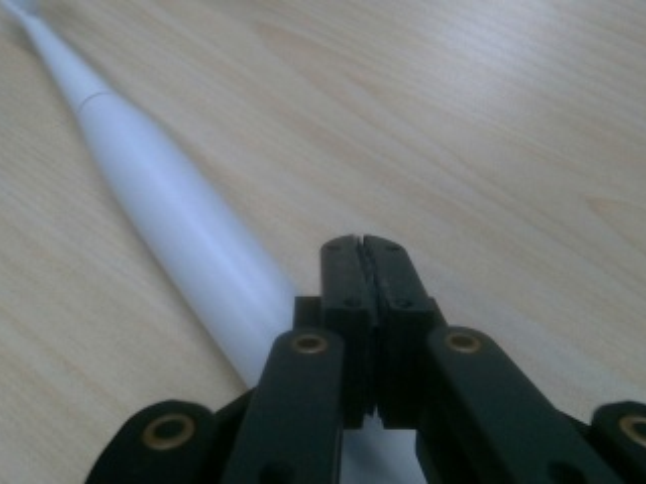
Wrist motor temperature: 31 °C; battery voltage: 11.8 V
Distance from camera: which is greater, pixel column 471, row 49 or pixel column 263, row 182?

Pixel column 471, row 49.

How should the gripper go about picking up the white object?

Close the jaws gently across its narrow width, since its smooth, rounded surface could slip or roll.

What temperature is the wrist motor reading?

The wrist motor is reading 31 °C.

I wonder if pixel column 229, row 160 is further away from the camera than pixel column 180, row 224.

Yes.

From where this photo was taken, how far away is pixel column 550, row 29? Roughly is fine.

20cm.

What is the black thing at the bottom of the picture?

It is a robot gripper with its two jaws close together.

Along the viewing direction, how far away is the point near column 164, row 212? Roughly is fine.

13cm.

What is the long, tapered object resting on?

It is resting on a surface with a light wood grain.

